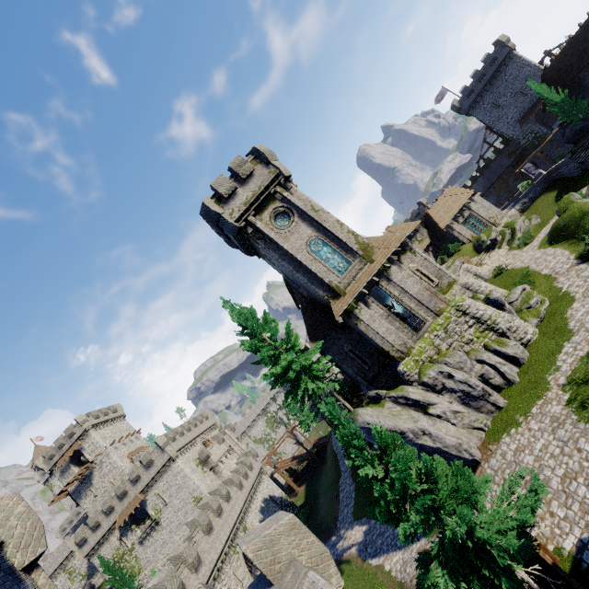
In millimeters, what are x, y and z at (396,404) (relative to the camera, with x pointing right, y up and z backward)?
(6842, -7399, -19812)

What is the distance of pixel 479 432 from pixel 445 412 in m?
1.93

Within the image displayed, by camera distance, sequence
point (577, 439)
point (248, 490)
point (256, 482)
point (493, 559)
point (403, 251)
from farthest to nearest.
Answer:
point (256, 482) > point (248, 490) > point (403, 251) > point (577, 439) > point (493, 559)

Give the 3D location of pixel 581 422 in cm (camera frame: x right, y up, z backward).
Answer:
(1245, -558, -1279)

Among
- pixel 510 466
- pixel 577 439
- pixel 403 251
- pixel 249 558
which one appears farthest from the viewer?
pixel 403 251

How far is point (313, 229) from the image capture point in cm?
2383

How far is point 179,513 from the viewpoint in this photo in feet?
150

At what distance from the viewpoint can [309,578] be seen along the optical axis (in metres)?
5.43

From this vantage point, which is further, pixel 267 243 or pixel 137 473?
pixel 137 473

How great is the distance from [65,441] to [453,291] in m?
68.2

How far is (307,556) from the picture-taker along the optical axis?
6.78 meters

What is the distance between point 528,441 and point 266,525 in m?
14.4

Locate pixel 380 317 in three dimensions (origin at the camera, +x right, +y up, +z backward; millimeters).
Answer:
(6478, -1767, -22172)

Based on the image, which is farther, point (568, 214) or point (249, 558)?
point (568, 214)

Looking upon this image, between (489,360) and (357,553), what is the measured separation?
792 inches

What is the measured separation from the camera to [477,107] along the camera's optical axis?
55.1m

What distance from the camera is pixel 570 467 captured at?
40.1 ft

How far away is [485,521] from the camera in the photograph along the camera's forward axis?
32.0 ft

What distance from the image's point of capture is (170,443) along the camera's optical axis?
48656 millimetres

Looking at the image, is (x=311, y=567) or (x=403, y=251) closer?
(x=311, y=567)

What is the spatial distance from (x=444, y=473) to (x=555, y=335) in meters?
13.0

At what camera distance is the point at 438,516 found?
10.5m

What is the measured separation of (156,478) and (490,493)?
4895 centimetres
